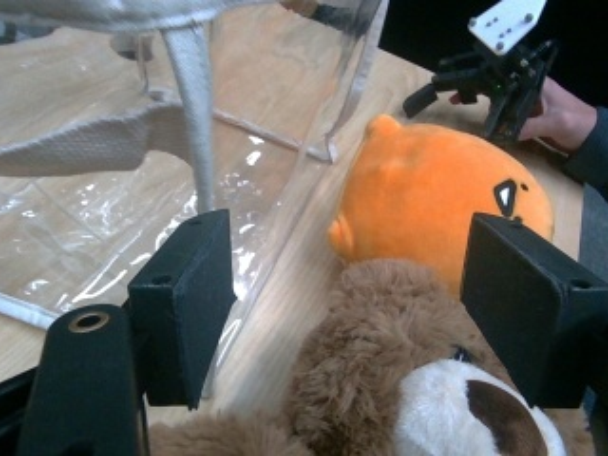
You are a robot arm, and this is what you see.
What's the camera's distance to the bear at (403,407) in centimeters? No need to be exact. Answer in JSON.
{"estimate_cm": 15}

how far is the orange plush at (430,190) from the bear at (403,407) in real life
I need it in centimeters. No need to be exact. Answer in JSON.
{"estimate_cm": 14}

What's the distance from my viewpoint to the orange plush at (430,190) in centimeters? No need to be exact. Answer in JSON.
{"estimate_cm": 25}

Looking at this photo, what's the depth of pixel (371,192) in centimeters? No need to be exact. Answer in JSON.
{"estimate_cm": 26}

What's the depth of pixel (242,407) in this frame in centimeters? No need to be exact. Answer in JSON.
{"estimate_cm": 24}

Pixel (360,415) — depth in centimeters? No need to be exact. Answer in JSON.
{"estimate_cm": 16}

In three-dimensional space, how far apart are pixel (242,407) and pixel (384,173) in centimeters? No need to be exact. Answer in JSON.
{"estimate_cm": 17}

